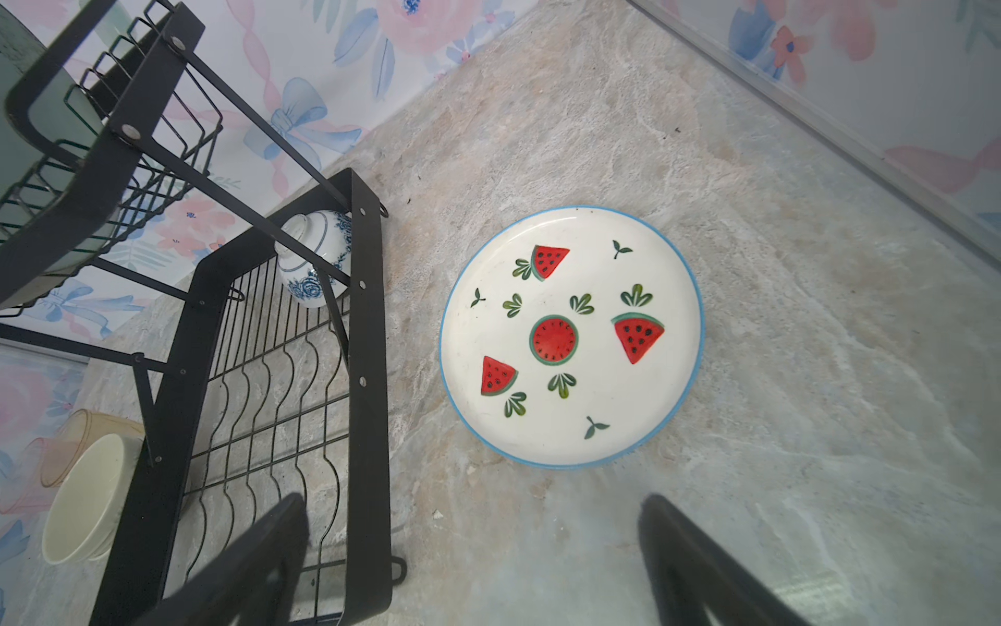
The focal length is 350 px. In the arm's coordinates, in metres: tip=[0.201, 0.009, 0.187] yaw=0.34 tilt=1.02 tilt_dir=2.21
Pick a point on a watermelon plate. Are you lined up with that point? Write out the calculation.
Watermelon plate: at (569, 335)
Spot straight below the gripper: (585, 509)
Gap right in the picture: about 0.006 m (as if seen from straight overhead; perspective puts the point's pixel left of the landing spot)
Gap up in the picture: about 0.115 m
Picture right, in the arm's axes = (cos(yaw), sin(yaw)) = (cos(0.34), sin(0.34)) = (0.943, 0.333)
Picture up, in the arm's axes = (-sin(yaw), cos(yaw)) = (-0.333, 0.943)
Move = gap right * picture right + gap up * picture up = 0.006 * (0.943, 0.333) + 0.115 * (-0.333, 0.943) = (-0.033, 0.110) m
New position = tip + move = (0.201, 0.009) + (-0.033, 0.110) = (0.168, 0.119) m
Distance to move = sqrt((-0.033)^2 + 0.110^2) = 0.115 m
Lined up (within 0.02 m)? 0.115 >= 0.02, so no
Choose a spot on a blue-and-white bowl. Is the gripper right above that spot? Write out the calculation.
Blue-and-white bowl: at (304, 280)
Spot straight below the gripper: (585, 509)
Gap right in the picture: about -0.255 m
Gap up in the picture: about 0.208 m
Picture right, in the arm's axes = (cos(yaw), sin(yaw)) = (cos(0.34), sin(0.34)) = (0.943, 0.333)
Picture up, in the arm's axes = (-sin(yaw), cos(yaw)) = (-0.333, 0.943)
Move = gap right * picture right + gap up * picture up = -0.255 * (0.943, 0.333) + 0.208 * (-0.333, 0.943) = (-0.310, 0.111) m
New position = tip + move = (0.201, 0.009) + (-0.310, 0.111) = (-0.109, 0.120) m
Distance to move = sqrt((-0.310)^2 + 0.111^2) = 0.329 m
Lined up (within 0.02 m)? 0.329 >= 0.02, so no
